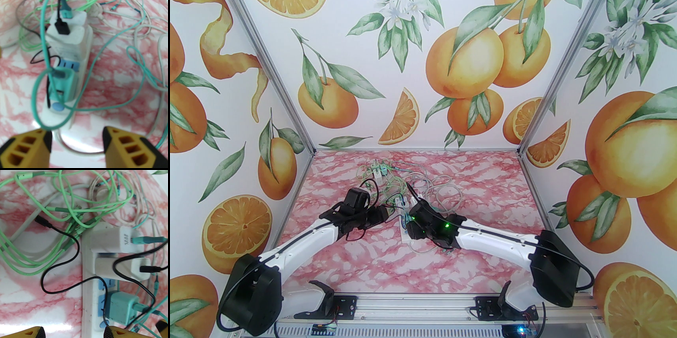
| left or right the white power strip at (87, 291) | right |
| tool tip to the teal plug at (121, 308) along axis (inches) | 2 |
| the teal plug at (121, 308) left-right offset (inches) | right: 3 |
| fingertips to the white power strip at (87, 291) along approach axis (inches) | 4 |
